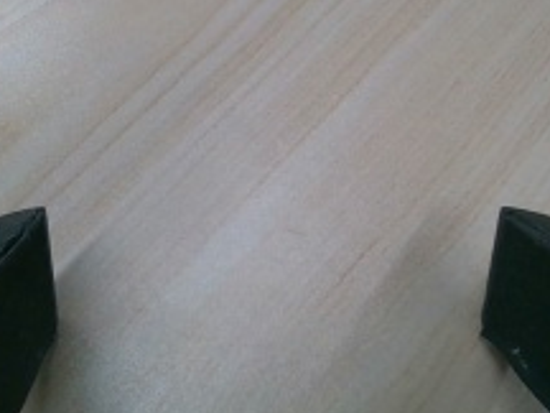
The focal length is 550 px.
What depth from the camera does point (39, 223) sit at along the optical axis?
8.3 centimetres

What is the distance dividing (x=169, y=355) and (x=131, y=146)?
4.7 centimetres

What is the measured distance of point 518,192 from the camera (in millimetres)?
122

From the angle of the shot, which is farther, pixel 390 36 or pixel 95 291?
pixel 390 36

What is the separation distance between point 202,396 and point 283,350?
0.66 inches

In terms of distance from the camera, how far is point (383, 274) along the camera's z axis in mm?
110

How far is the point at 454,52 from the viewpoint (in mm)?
140

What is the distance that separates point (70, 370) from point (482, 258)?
0.082 m

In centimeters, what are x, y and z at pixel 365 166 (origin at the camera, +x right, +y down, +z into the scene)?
(1.9, -0.9, 12.2)

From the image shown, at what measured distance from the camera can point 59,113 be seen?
0.397ft

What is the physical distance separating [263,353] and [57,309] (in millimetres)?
39

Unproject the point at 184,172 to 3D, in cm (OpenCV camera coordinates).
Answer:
(-2.0, -0.7, 11.7)

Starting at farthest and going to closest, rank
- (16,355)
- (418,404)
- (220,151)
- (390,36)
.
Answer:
1. (390,36)
2. (220,151)
3. (418,404)
4. (16,355)

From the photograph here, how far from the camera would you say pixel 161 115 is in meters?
0.123

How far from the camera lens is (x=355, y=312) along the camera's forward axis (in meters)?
0.106

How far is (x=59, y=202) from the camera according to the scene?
4.35 inches

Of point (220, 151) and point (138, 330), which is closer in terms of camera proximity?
point (138, 330)

